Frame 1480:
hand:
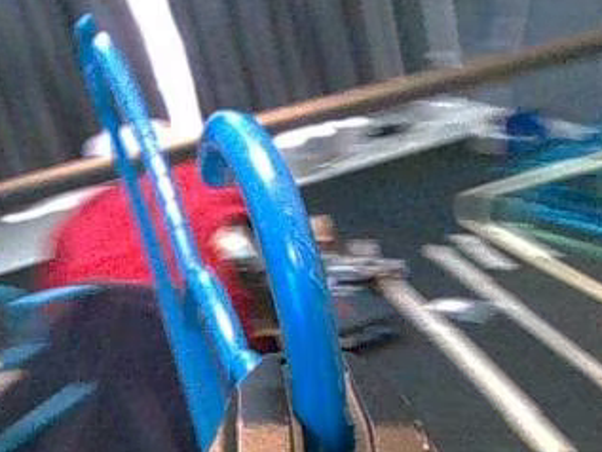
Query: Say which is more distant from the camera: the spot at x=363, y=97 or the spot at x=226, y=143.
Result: the spot at x=363, y=97
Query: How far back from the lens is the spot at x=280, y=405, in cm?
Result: 8.8 cm
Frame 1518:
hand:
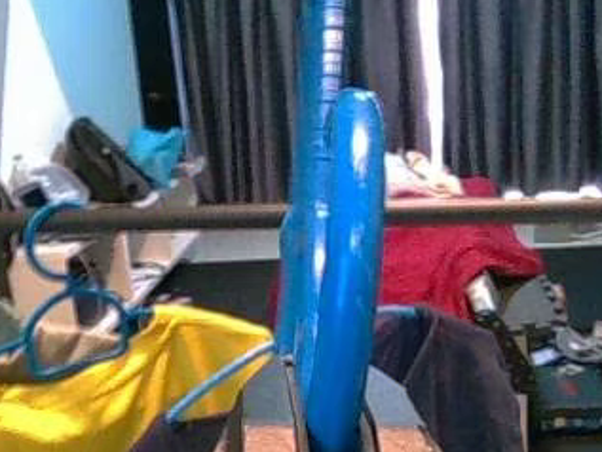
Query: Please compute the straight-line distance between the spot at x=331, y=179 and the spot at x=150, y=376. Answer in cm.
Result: 49.5 cm
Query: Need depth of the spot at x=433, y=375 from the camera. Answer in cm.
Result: 53.5 cm
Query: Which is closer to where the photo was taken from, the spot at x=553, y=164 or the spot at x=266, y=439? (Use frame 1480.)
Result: the spot at x=266, y=439
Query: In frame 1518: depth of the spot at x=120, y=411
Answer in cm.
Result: 54.6 cm
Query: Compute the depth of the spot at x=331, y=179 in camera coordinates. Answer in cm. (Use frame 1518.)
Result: 9.5 cm
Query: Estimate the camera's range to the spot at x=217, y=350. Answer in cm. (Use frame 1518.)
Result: 58.3 cm
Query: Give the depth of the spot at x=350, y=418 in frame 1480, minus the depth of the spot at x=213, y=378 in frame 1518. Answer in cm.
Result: -37.1 cm
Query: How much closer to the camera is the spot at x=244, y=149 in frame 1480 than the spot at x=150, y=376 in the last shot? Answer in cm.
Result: 45.6 cm
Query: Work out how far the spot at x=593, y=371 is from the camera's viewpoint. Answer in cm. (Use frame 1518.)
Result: 188.8 cm
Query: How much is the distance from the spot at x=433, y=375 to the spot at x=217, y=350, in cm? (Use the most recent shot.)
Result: 16.3 cm
